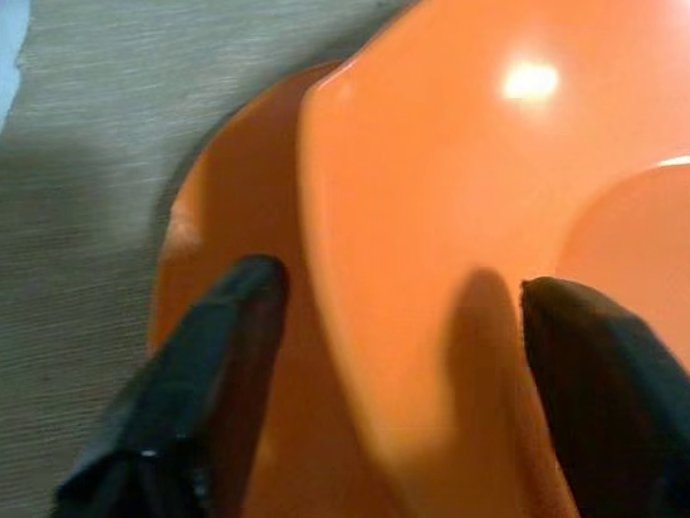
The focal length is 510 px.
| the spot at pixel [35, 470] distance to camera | 0.139m |
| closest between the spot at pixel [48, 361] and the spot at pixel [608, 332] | the spot at pixel [608, 332] |
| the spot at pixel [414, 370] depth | 0.088m |
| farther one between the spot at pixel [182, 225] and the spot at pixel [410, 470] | the spot at pixel [182, 225] |
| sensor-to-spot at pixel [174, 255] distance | 0.140m |
